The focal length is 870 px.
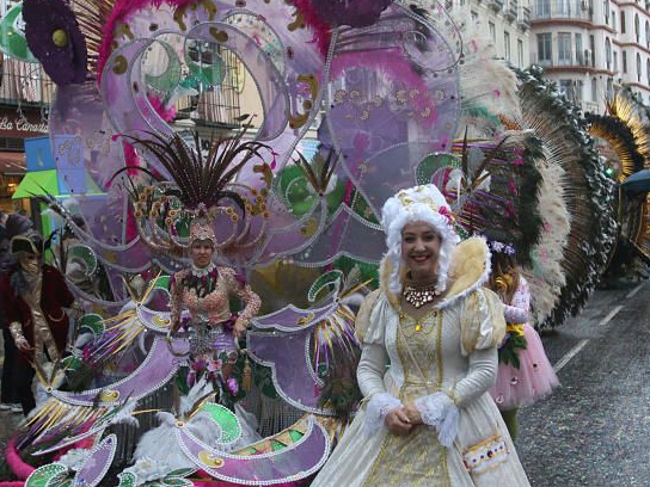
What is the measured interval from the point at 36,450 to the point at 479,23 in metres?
5.08

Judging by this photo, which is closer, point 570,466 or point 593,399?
point 570,466

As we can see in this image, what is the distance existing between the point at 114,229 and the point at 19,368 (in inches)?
77.1

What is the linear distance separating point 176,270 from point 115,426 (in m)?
1.36

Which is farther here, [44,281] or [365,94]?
[44,281]

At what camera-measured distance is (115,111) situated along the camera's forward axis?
6.62m

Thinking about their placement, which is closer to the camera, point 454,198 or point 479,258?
point 479,258

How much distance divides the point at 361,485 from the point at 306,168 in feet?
11.0

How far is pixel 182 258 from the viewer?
5980mm

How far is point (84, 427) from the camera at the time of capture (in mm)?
5393

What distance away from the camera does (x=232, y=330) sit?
5522 millimetres

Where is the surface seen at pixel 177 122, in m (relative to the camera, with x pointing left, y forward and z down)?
(1.27, 7.46, -1.04)

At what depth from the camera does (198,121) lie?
758 centimetres

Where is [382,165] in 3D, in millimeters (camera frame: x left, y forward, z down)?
(-383, 5806, -519)

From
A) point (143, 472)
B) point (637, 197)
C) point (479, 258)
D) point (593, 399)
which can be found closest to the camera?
point (479, 258)

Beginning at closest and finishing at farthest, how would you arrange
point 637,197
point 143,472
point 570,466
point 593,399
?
point 143,472 < point 570,466 < point 593,399 < point 637,197

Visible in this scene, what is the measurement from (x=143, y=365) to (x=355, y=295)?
149cm

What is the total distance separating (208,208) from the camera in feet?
18.9

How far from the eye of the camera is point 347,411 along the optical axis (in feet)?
17.0

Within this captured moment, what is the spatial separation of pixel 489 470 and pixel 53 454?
3233mm

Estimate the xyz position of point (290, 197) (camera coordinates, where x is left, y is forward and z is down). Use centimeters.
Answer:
(25, 633, -33)

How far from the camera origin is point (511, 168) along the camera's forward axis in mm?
8149

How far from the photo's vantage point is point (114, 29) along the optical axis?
6.46 meters
